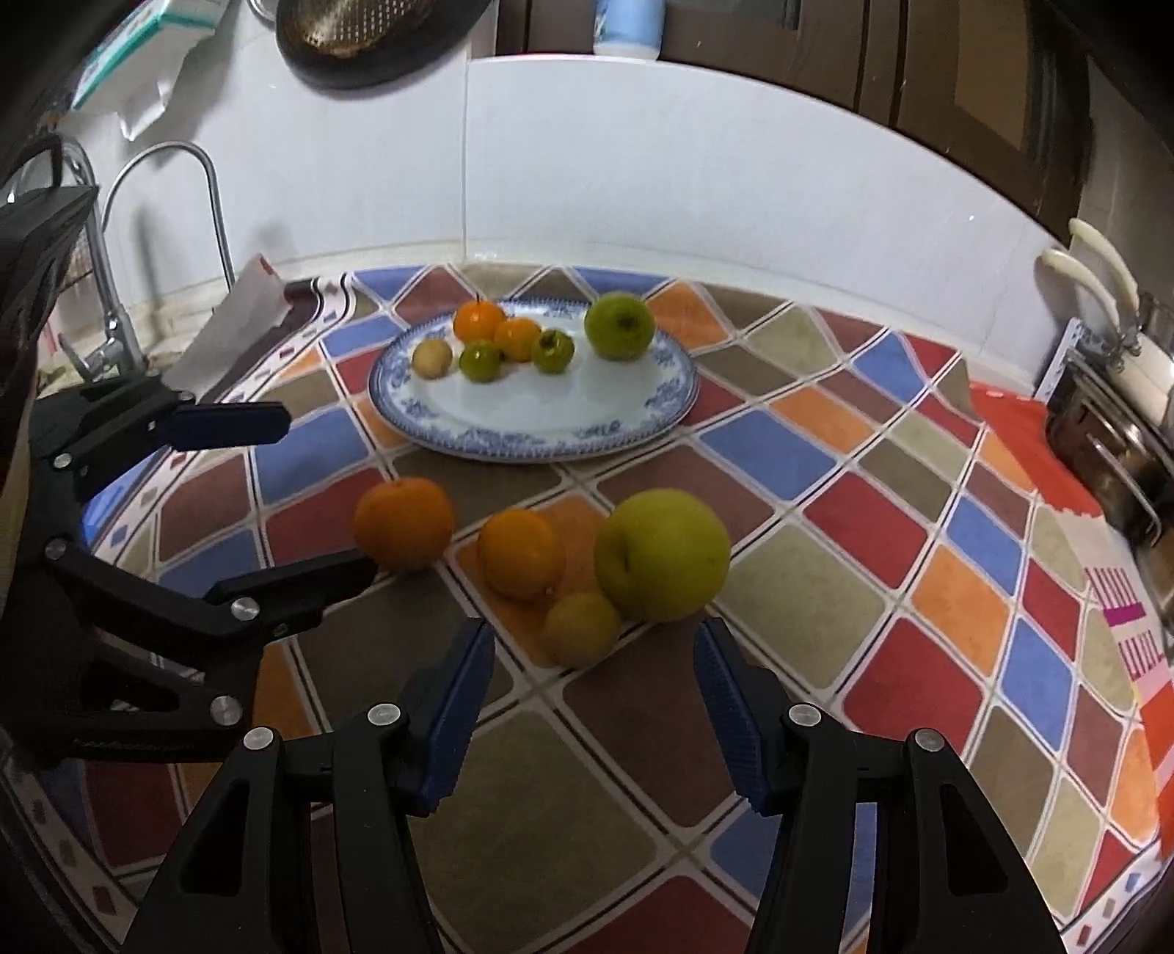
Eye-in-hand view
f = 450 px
I'm about to grab the green apple at pixel (662, 548). How wide is it in m? A rough figure will do. Digits only.
Answer:
0.05
For a two-finger grasp, how wide is the yellow fruit at pixel (580, 630) in m? A rough figure will do. Digits only.
Answer:
0.03
So which is further, the blue-and-white plate at pixel (593, 409) or the yellow fruit at pixel (580, 630)?
Answer:
blue-and-white plate
